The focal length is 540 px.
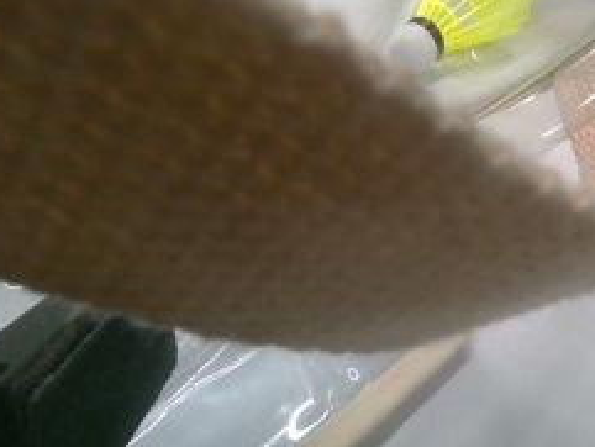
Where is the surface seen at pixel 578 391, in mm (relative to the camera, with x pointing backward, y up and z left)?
(-156, -53, -88)

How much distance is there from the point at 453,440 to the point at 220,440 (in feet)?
0.206

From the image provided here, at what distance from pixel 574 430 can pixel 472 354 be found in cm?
3.6

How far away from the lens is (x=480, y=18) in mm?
272

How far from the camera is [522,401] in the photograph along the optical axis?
153mm

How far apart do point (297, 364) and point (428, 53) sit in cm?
18.1

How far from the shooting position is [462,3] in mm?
268

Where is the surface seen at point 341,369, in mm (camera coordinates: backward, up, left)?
(-154, -42, -13)

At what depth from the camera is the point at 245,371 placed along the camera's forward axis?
0.152 metres

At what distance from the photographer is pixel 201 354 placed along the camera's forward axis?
15.6 centimetres

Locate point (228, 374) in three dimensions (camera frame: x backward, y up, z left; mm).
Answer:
(-152, -42, 19)

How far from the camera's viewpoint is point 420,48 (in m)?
0.263

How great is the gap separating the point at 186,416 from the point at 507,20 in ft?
0.850

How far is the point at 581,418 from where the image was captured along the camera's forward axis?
0.490 feet

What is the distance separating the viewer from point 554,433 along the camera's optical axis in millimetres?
146

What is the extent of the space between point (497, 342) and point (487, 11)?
0.186 m

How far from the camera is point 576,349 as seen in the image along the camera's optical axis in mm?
166

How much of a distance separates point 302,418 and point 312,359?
1.8cm
